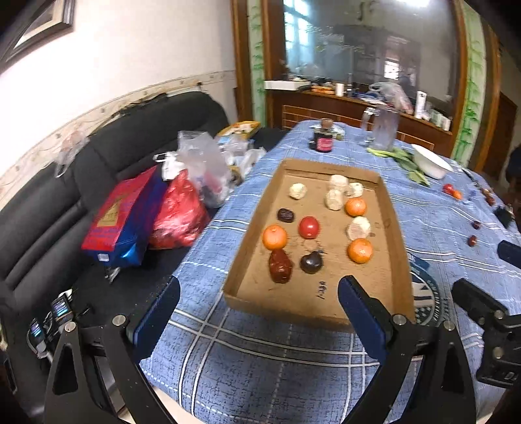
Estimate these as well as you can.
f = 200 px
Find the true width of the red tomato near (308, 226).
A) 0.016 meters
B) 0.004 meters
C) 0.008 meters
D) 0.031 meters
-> D) 0.031 meters
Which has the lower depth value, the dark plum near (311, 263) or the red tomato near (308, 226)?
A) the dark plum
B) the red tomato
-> A) the dark plum
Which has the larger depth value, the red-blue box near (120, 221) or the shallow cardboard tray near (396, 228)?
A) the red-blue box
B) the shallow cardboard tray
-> A) the red-blue box
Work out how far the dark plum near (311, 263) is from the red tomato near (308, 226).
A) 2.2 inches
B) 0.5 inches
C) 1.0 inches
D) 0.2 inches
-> A) 2.2 inches
